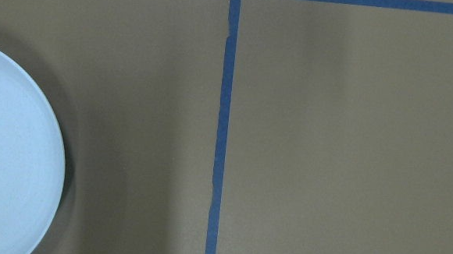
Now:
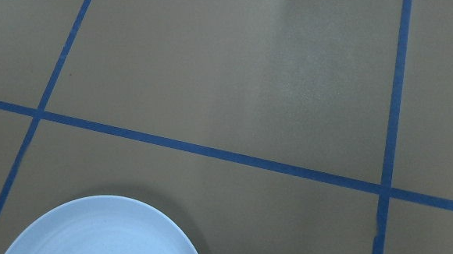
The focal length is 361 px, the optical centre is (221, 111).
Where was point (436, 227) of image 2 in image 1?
[288, 19]
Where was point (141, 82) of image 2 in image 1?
out of view
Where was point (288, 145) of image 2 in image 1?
out of view
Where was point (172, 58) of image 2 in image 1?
out of view
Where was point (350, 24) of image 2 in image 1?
out of view
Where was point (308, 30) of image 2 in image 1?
out of view
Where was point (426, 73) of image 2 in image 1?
out of view
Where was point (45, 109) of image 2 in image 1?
out of view
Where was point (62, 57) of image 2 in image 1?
out of view
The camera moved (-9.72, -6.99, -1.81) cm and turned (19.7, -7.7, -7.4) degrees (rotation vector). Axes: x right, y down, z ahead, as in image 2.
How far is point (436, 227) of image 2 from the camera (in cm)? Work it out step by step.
Same point in image 1: (288, 19)
Lens distortion: small
Corrected for the turn = (288, 19) rotated by (-19.7, 7.7, 7.4) degrees = (341, 157)
Shift in x = 341 - 436 = -95 px
Pixels from centre = 341 - 221 = 120 px
Depth = (focal length × move right - pixels from centre × move ahead) / shift = (361 × (-9.72) - 120 × (-1.81)) / (-95) = (-3508.92 - (-217.2)) / (-95) = -3291.72 / (-95) = 34.6 cm
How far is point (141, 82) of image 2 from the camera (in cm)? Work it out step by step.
Same point in image 1: out of view, so can't triangulate
Estimated depth ≈ 43.4 cm
